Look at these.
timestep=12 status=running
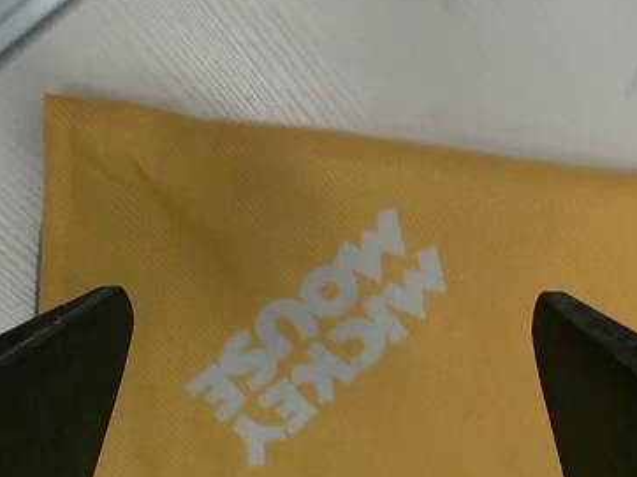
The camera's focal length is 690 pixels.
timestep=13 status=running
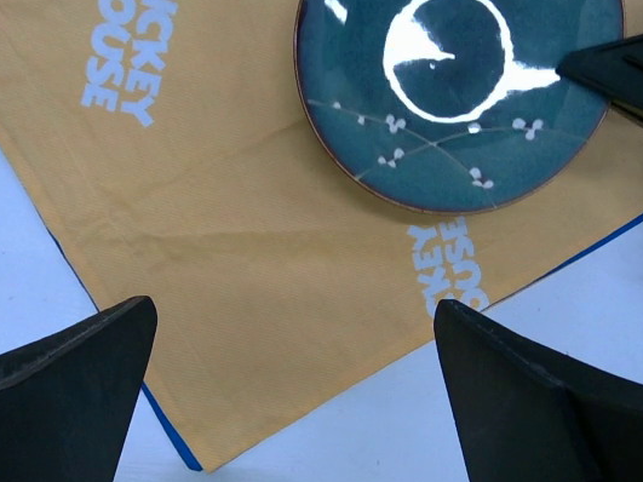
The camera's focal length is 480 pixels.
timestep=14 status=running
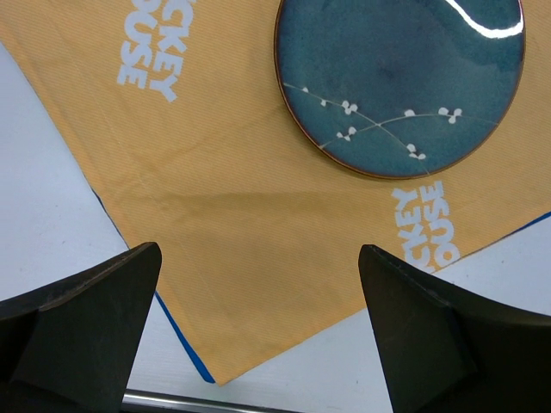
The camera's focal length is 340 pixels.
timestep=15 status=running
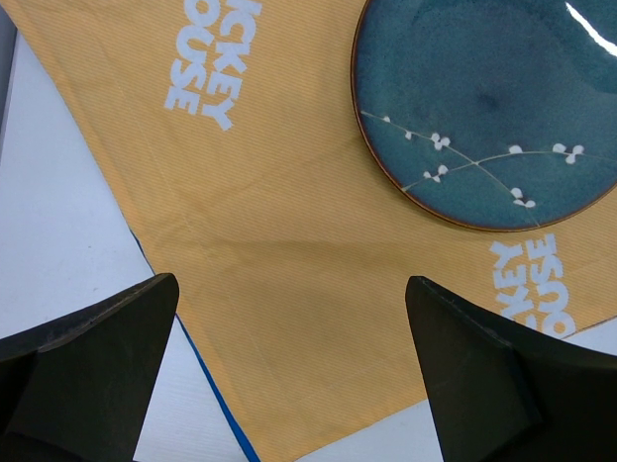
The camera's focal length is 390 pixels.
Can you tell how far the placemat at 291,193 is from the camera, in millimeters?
approximately 289mm
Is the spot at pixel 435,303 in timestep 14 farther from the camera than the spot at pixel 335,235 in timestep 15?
no
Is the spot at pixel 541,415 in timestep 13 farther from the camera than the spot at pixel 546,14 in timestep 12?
no
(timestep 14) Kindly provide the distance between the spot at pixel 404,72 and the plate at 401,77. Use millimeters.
approximately 5mm
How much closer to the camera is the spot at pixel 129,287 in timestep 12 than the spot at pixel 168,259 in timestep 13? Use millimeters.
55mm
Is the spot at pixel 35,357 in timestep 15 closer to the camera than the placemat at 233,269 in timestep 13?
yes
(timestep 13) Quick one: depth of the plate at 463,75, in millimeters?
approximately 331mm
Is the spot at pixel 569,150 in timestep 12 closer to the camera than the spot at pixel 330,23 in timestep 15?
no
